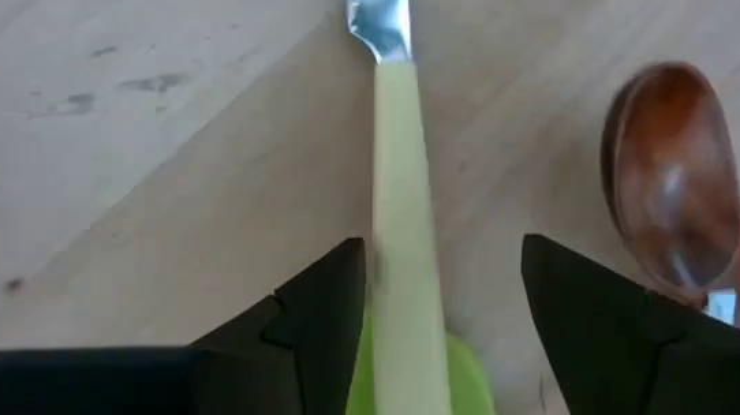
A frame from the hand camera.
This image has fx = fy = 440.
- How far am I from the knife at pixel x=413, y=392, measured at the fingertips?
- 3.3 centimeters
